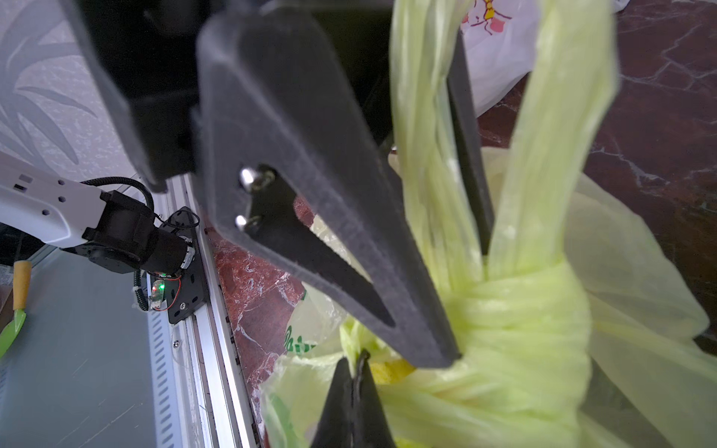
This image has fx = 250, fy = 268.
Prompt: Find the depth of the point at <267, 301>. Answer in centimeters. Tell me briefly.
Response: Roughly 35.4 cm.

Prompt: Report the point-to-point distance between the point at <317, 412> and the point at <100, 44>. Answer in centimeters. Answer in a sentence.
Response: My estimate is 17.0 cm.

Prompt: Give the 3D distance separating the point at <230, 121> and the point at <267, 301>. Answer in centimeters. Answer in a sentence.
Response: My estimate is 34.2 cm.

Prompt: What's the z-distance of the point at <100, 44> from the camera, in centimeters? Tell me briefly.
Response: 4.4 cm.

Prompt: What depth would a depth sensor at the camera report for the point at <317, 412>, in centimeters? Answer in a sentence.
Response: The point at <317, 412> sits about 14.8 cm away.

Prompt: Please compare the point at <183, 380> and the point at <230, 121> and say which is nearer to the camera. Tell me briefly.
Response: Should be the point at <230, 121>.

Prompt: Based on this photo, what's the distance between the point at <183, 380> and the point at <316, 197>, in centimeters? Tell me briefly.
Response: Estimated: 42.5 cm.

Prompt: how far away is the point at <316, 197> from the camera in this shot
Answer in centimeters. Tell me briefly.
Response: Somewhere near 5.1 cm.

